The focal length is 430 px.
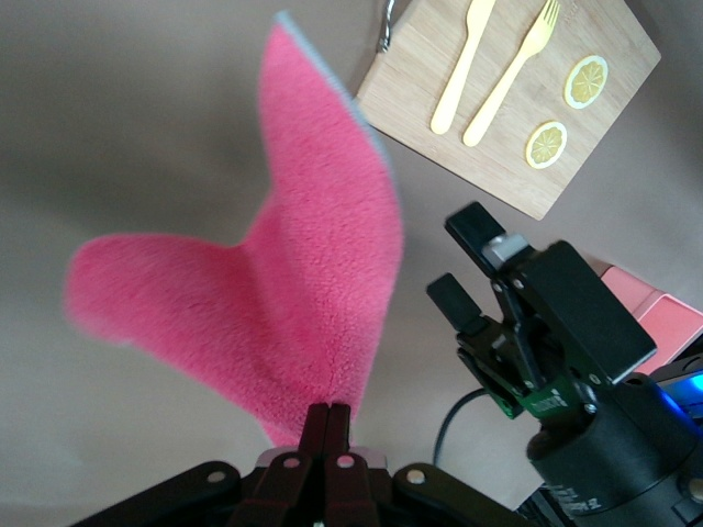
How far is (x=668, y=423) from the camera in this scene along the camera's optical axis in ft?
0.721

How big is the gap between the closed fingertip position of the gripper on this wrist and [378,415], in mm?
617

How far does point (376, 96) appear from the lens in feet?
1.379

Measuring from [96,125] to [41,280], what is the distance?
0.524 ft

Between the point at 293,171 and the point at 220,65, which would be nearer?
the point at 293,171

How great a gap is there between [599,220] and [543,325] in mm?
559

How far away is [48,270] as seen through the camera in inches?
15.44

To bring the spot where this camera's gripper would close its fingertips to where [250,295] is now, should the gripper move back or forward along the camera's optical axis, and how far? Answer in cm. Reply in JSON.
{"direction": "forward", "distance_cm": 2.8}

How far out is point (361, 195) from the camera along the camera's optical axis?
0.588ft

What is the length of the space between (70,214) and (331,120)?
305 mm

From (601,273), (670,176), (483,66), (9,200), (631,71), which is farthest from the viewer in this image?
(601,273)

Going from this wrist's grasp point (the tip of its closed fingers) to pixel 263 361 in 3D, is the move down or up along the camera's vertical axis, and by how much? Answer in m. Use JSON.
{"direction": "up", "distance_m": 0.024}

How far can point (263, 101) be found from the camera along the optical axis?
0.619ft

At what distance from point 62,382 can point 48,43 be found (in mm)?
343

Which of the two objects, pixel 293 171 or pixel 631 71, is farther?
pixel 631 71

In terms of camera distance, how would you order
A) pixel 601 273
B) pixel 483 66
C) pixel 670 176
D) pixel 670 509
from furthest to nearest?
pixel 601 273 > pixel 670 176 > pixel 483 66 > pixel 670 509

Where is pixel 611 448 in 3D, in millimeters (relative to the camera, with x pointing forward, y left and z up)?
(217, -132, -93)

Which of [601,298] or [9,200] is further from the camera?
[9,200]

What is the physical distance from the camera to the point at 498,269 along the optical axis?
239 mm

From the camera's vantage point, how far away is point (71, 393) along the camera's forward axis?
47.6 cm

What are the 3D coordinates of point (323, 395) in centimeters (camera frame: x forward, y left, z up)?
(16.2, 1.2, -4.8)

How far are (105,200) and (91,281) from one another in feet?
0.723

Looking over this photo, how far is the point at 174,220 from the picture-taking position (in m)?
0.413

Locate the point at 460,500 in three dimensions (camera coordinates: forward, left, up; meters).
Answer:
(0.100, -0.025, -0.055)

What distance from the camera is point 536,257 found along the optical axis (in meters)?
0.222

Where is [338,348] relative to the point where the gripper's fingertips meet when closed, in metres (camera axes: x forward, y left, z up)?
(0.000, -0.004, 0.031)

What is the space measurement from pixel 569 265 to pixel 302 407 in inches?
5.92
